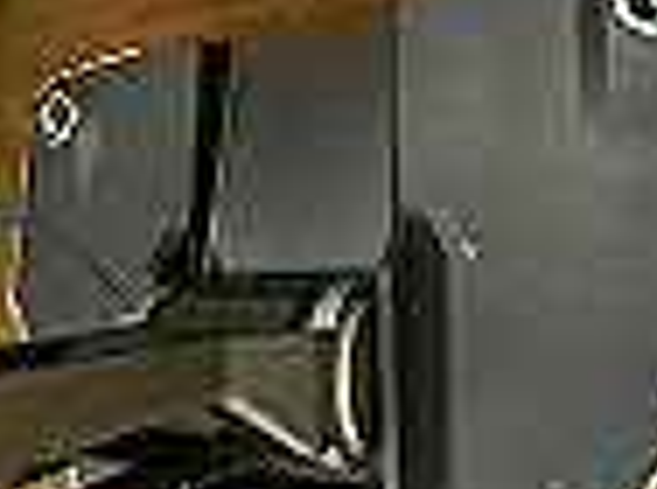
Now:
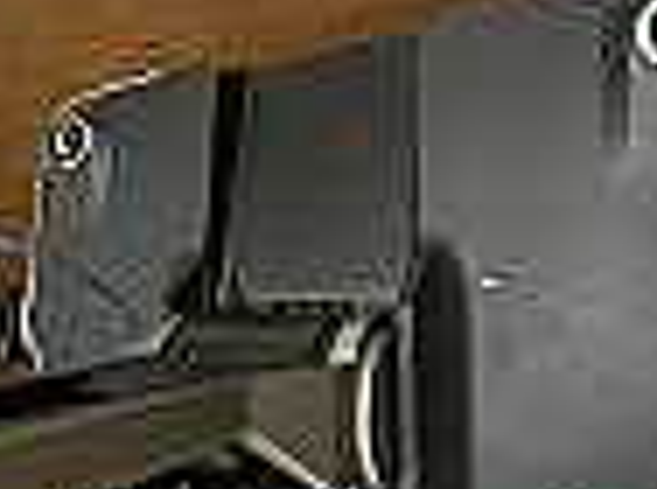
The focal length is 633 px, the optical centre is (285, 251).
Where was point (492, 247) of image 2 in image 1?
[471, 216]
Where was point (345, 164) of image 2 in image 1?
[328, 136]
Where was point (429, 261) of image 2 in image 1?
[408, 233]
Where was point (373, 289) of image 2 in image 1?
[354, 260]
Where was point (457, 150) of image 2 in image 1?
[437, 119]
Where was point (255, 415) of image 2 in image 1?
[234, 378]
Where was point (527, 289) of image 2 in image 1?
[505, 256]
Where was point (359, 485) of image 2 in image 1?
[339, 447]
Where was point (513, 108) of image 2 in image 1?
[492, 76]
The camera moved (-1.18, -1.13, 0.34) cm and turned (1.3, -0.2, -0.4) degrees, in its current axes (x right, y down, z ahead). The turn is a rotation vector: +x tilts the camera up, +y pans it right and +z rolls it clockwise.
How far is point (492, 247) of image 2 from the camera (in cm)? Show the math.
Same point in image 1: (471, 216)
Lens distortion: small
Corrected for the turn = (471, 216) rotated by (-1.3, 0.2, 0.4) degrees = (473, 232)
Shift in x = 473 − 492 = -19 px
Pixels from centre = 473 − 285 = 188 px
Depth = (focal length × move right − pixels from centre × move ahead) ÷ shift = (633 × (-1.18) − 188 × 0.34) ÷ (-19) = (-746.94 − 63.92) ÷ (-19) = -810.86 ÷ (-19) = 42.7 cm
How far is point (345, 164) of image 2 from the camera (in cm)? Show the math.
Same point in image 1: (328, 136)
Lens distortion: small
Corrected for the turn = (328, 136) rotated by (-1.3, 0.2, 0.4) degrees = (331, 151)
Shift in x = 331 − 345 = -14 px
Pixels from centre = 331 − 285 = 46 px
Depth = (focal length × move right − pixels from centre × move ahead) ÷ shift = (633 × (-1.18) − 46 × 0.34) ÷ (-14) = (-746.94 − 15.64) ÷ (-14) = -762.58 ÷ (-14) = 54.5 cm
